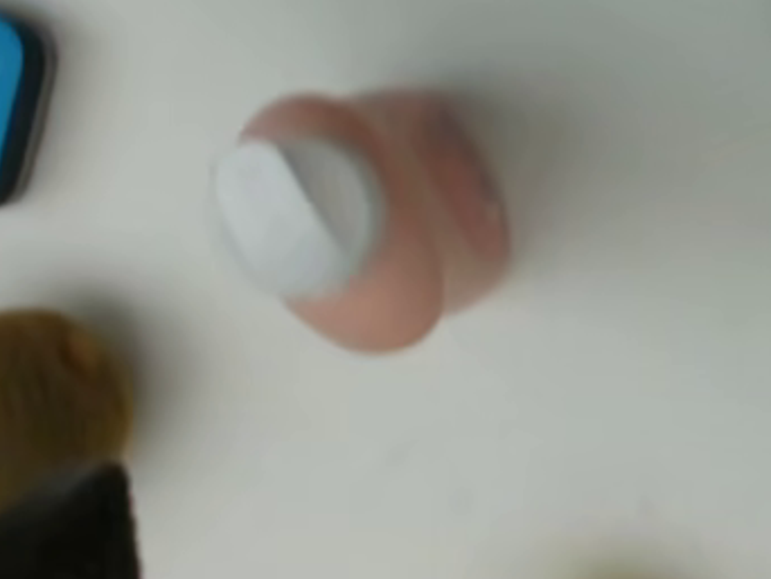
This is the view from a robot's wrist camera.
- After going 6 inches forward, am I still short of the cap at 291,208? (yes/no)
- No.
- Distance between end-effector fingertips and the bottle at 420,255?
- ~5.4 inches.
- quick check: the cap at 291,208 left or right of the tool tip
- Left.
